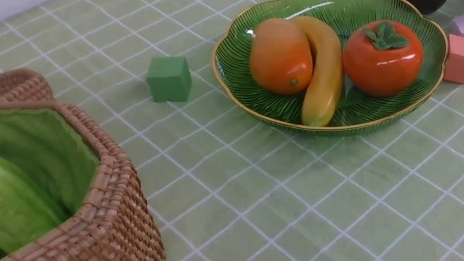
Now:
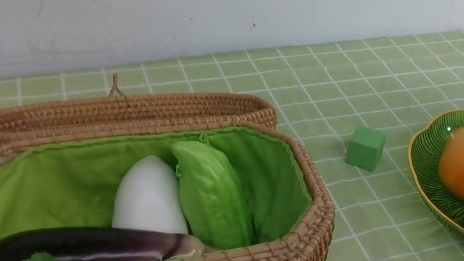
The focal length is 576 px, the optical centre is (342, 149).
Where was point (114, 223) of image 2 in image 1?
out of view
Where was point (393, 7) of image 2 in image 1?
out of view
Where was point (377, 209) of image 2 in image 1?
[204, 136]
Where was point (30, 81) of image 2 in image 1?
out of view
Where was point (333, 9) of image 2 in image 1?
out of view
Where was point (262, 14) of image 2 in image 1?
out of view
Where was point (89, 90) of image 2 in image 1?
out of view
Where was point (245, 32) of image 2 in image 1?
out of view
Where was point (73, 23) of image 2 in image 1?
out of view
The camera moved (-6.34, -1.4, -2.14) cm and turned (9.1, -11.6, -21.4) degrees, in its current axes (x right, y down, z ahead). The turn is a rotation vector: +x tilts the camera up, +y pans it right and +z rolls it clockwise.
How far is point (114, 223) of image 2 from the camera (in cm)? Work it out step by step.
Same point in image 1: out of view, so can't triangulate
Depth by eye ~ 44.1 cm
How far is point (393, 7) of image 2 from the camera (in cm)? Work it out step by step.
Same point in image 1: out of view, so can't triangulate
Depth by eye ~ 89.6 cm
